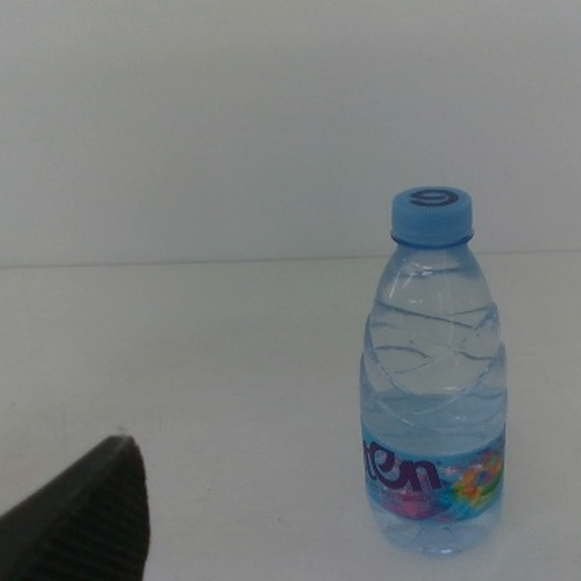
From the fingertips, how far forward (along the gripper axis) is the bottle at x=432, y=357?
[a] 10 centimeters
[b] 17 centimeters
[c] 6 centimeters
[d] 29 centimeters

[b]

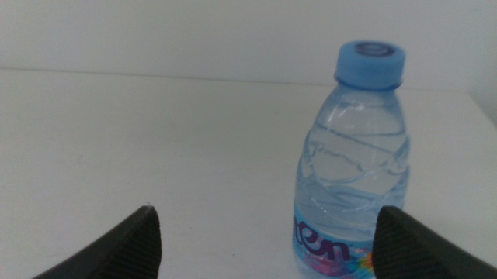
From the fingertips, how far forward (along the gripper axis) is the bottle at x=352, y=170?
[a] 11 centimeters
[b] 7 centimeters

[b]

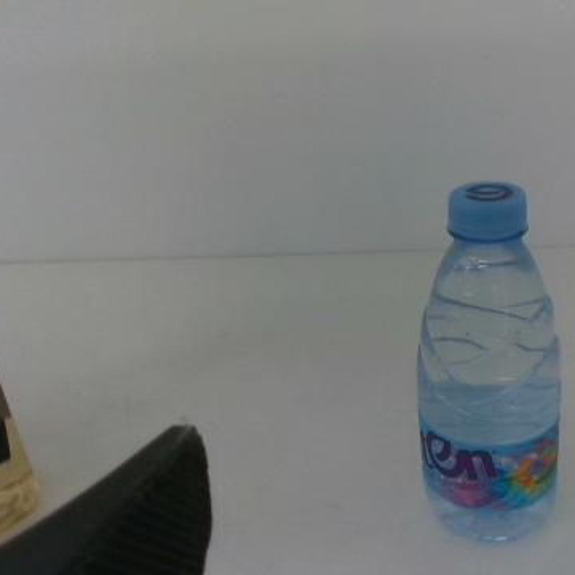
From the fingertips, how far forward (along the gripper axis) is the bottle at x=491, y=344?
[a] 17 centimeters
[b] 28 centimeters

[a]

